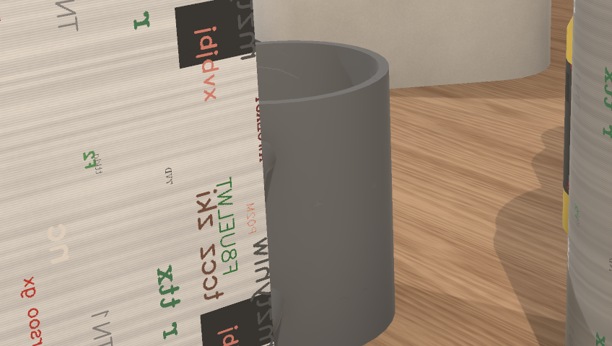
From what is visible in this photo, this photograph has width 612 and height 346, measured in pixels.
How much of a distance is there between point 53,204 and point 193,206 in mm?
29

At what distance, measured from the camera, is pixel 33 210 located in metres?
0.23

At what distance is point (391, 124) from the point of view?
0.59 m

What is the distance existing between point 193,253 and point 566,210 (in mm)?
246

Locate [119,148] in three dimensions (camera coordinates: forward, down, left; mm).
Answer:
(234, -4, 33)

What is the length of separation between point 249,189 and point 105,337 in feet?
0.13

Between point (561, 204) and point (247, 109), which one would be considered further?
point (561, 204)

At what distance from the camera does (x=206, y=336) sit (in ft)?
0.84

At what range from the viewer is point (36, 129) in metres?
0.22

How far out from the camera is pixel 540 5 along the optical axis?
2.127ft

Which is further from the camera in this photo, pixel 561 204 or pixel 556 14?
pixel 556 14

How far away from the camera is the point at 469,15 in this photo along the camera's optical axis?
0.64 meters

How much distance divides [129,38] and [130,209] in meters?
0.03

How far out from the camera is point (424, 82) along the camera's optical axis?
647 mm

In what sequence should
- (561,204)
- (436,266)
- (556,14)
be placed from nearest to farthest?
(436,266) → (561,204) → (556,14)

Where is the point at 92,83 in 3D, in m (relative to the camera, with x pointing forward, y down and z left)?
(0.228, -0.015, 0.037)

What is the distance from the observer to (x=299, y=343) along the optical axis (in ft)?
1.27

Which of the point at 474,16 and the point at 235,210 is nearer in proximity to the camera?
the point at 235,210

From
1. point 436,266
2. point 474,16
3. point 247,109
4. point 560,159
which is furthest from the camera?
point 474,16

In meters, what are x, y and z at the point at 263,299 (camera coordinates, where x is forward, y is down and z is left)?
(0.262, 0.025, 0.008)

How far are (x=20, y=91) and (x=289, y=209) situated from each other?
0.16 m

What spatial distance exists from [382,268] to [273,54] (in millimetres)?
80

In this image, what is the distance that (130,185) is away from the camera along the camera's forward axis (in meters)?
0.24
